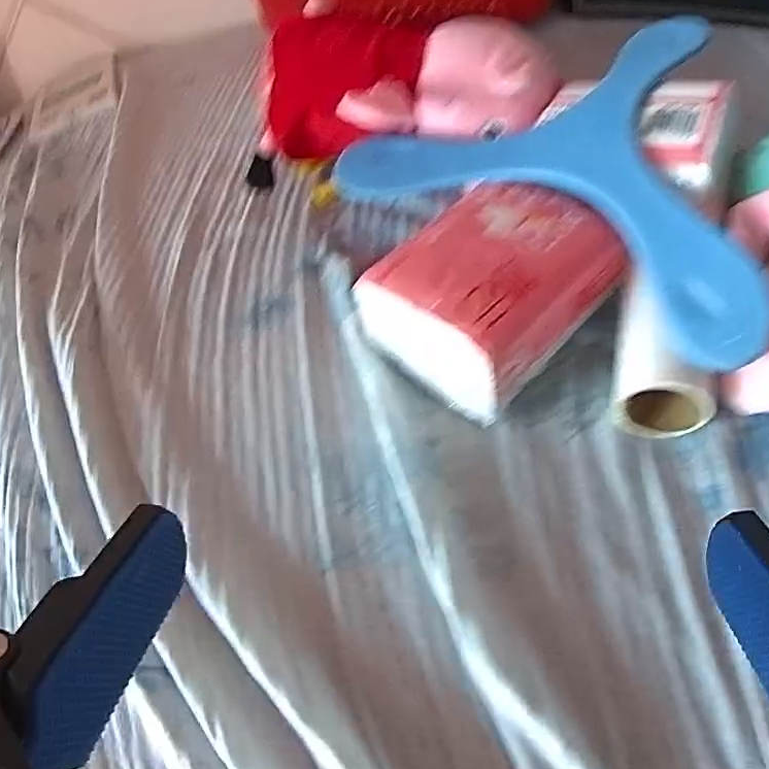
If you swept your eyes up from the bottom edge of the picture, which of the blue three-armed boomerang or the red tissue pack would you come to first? the red tissue pack
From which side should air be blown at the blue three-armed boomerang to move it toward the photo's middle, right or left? right
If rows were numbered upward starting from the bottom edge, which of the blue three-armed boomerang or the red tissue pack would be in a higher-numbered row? the blue three-armed boomerang
